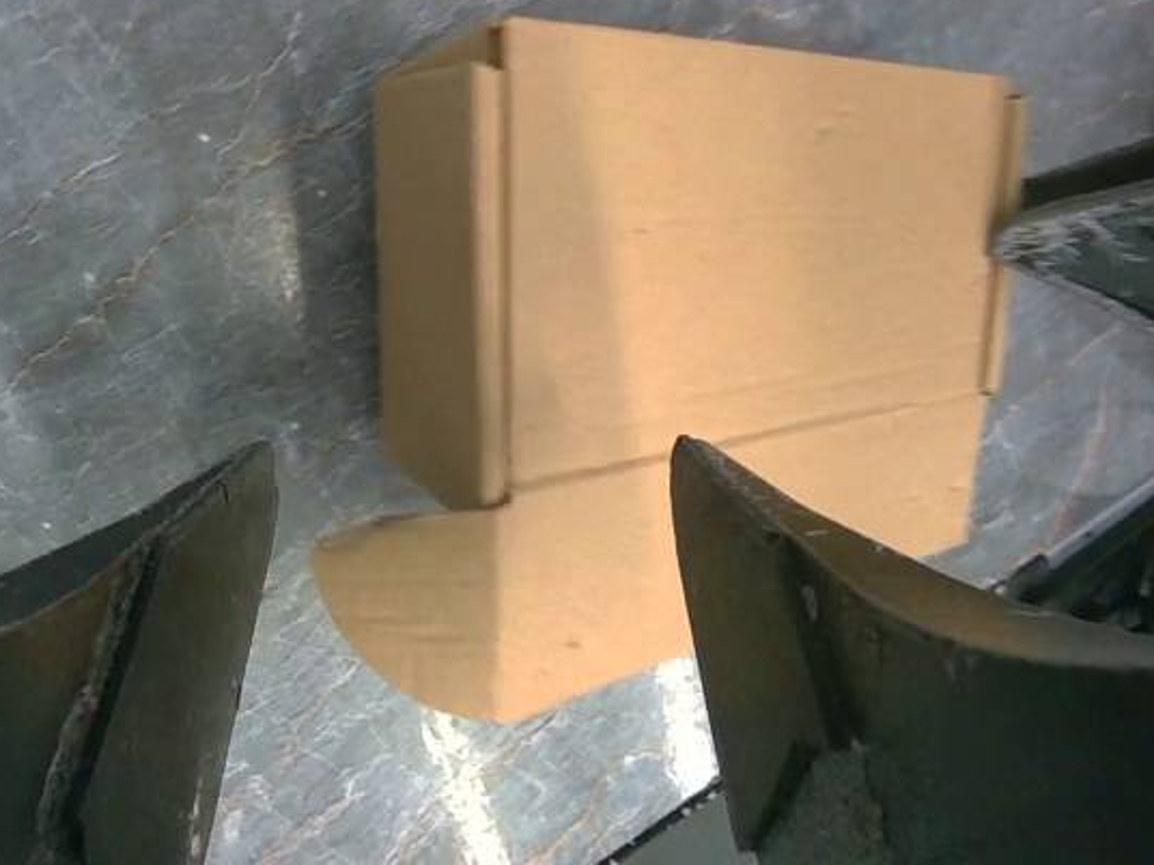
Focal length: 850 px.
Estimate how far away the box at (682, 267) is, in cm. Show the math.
True size ≈ 14.1 cm
Endpoints: (631, 673), (711, 41)
Apparent size = sqrt((711 - 631)^2 + (673 - 41)^2) = 637 px
Depth = focal length * true size / apparent size = 850 * 14.1 / 637 = 18.8 cm
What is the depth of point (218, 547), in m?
0.116
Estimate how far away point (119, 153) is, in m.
0.179
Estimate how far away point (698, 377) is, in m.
0.189
